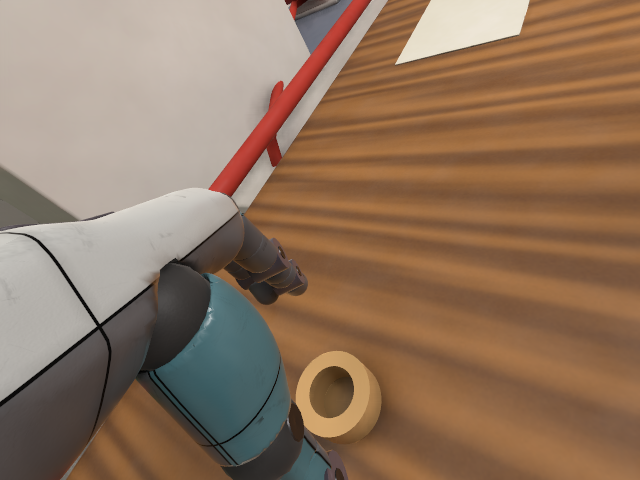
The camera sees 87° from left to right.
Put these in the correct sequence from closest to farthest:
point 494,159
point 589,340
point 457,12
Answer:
point 589,340, point 494,159, point 457,12

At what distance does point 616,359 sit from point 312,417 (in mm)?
217

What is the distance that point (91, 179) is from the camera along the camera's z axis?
534 mm

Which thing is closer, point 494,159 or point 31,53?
point 494,159

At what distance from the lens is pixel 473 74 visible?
1.621 feet

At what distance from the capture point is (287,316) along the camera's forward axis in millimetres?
377

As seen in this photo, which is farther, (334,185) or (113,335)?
(334,185)

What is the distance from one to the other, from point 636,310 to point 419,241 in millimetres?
175

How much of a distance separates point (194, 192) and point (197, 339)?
6.9 centimetres

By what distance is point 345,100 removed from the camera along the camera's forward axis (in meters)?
0.628

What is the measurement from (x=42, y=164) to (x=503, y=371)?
0.621 m

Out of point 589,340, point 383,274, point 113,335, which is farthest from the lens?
point 383,274

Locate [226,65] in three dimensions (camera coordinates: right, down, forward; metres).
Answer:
(-0.198, -0.369, 0.711)

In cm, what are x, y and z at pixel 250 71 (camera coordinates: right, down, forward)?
(-15.8, -38.2, 76.2)

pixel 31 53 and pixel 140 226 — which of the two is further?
pixel 31 53

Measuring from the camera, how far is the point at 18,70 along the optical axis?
455mm

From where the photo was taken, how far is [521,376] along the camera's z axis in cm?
24.4

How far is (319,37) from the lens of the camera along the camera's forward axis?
1096 millimetres

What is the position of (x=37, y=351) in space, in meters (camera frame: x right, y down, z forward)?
(-0.049, 0.019, 0.059)

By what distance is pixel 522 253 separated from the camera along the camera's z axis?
0.979 ft

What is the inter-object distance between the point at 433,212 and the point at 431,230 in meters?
0.025

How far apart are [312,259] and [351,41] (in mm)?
845

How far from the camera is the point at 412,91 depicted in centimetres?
54.2
